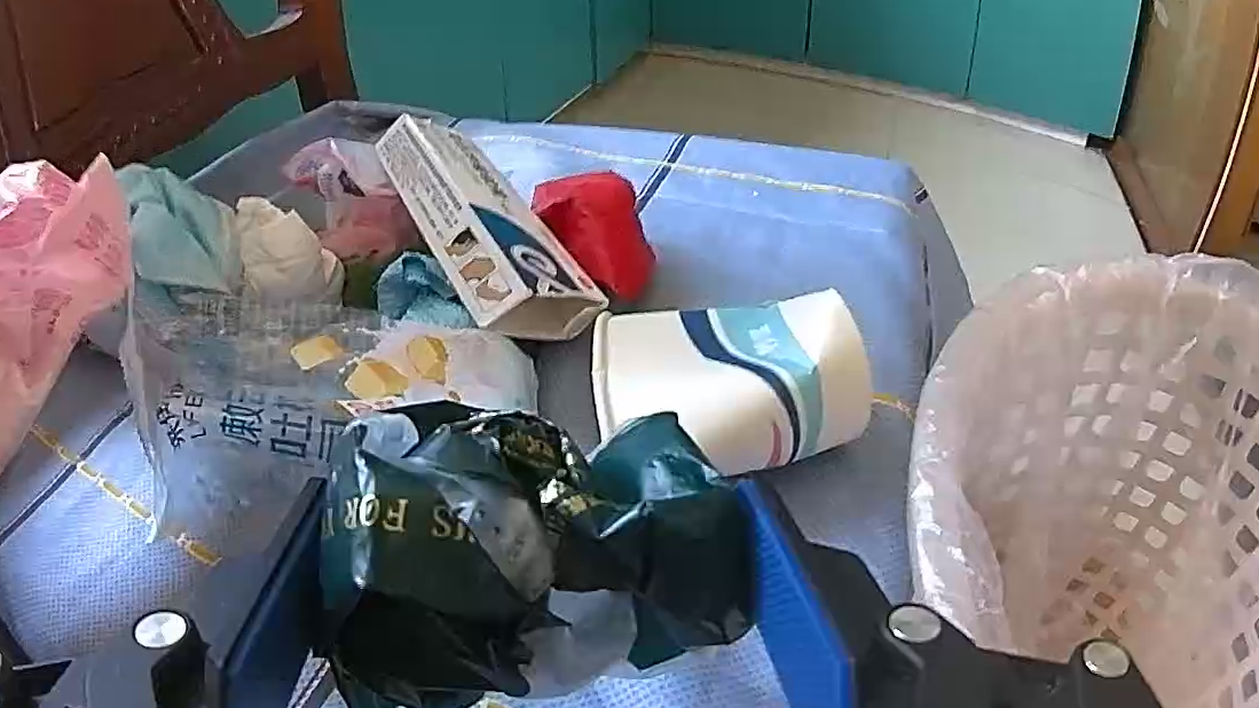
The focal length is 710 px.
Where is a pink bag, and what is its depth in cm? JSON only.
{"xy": [15, 297], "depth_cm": 15.4}
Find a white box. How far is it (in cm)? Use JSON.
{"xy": [485, 217], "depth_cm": 26.9}
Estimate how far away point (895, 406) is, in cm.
23.5
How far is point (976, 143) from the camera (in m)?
1.341
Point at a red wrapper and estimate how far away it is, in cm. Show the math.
Position in the image: (596, 228)
Edges: (564, 176), (652, 280)
Size in the image = sqrt((652 - 564)^2 + (280 - 176)^2) = 136 px
Actual size: about 6.1 cm
Distance = focal length * actual size / size in the image = 710 * 6.1 / 136 = 31.8 cm
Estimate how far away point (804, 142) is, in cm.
136.7
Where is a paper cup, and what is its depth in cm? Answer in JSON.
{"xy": [738, 378], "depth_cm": 20.0}
